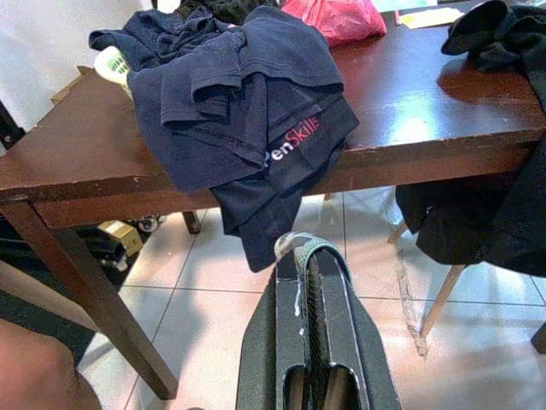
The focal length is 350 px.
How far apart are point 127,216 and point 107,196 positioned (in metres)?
0.038

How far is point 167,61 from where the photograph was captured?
0.500 metres

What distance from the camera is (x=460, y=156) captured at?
16.68 inches

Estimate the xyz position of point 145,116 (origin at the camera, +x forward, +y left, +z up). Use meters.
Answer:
(0.354, 0.135, 0.094)

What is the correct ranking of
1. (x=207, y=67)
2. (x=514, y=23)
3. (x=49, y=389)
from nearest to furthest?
(x=207, y=67) < (x=49, y=389) < (x=514, y=23)

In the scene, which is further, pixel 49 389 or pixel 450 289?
pixel 450 289

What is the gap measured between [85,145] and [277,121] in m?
0.283

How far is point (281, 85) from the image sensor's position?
1.130ft

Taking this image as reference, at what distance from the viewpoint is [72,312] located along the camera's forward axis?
77.2cm

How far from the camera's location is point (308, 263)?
9.5cm

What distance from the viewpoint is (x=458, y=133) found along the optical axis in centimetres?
40.6

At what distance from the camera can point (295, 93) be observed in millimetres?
352

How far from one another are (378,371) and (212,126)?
1.022 feet

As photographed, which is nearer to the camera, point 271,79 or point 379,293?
point 271,79

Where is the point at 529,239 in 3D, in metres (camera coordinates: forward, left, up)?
(0.454, -0.345, -0.045)

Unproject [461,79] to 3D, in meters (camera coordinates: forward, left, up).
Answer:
(0.521, -0.290, 0.196)

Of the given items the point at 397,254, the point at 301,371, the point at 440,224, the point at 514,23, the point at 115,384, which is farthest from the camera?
the point at 397,254

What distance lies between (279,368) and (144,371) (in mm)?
783

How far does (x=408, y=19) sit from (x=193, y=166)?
2.307 feet

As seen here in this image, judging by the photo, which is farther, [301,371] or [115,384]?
[115,384]

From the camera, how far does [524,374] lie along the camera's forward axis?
0.778 meters

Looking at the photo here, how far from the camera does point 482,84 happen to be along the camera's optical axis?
0.501m

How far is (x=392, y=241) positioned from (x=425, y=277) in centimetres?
15.7
